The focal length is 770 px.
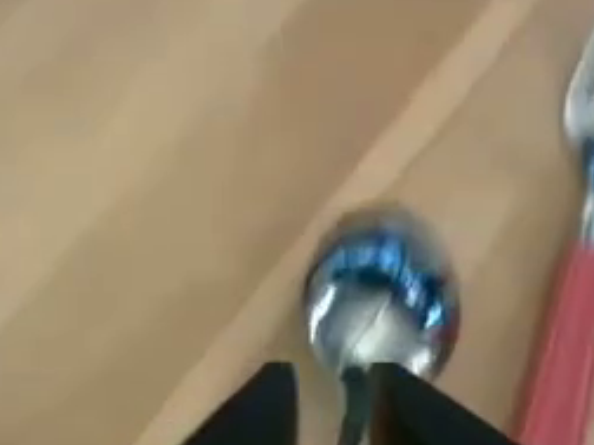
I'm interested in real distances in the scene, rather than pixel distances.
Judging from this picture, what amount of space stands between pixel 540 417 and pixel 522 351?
0.069 ft

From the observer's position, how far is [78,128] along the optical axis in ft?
0.798

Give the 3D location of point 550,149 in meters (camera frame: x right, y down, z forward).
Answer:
(0.081, -0.023, 0.253)

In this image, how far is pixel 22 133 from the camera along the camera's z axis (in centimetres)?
24.1

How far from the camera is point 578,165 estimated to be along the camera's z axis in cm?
25.2

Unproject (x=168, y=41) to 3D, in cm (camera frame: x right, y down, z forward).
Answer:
(-4.4, -6.1, 25.8)

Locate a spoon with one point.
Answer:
(378, 297)

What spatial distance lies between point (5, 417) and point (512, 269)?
6.08 inches

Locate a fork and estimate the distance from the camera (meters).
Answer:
[592,238], 0.234 meters

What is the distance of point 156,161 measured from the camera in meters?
0.241

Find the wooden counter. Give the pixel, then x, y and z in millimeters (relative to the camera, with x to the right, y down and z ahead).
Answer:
[31, 189], at (-83, -10, 234)

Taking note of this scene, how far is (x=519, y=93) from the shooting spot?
260mm

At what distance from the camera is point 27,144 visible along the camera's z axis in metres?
0.240

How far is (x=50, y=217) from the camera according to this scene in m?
0.231

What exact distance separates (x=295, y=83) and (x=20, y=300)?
11.2 centimetres

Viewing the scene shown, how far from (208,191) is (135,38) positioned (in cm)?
6.2

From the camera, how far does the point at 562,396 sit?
0.212 m
